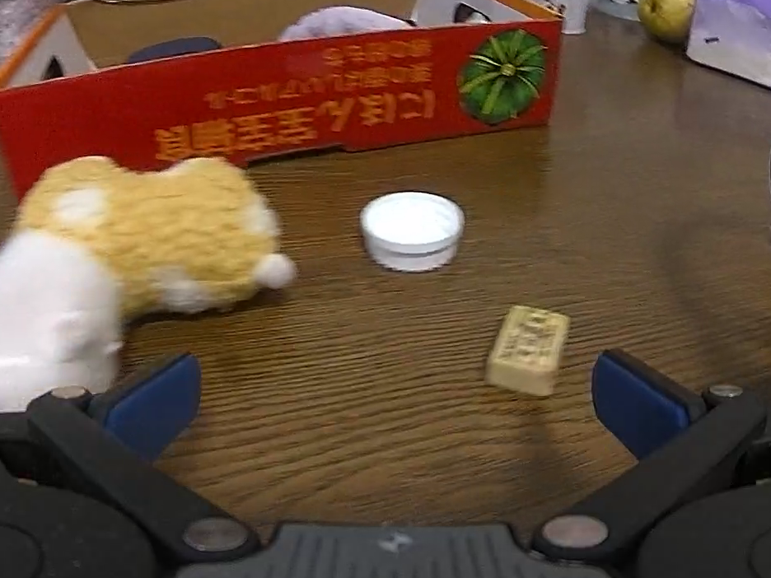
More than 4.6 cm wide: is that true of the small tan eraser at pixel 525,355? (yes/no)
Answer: No.
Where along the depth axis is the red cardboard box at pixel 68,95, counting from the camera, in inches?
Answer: 10.6 in.
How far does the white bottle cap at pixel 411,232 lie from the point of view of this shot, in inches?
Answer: 9.8 in.
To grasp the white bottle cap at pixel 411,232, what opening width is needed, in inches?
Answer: 1.6 in.
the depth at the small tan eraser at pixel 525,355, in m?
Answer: 0.197 m.
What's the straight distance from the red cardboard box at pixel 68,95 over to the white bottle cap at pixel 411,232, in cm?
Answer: 18.1 cm.
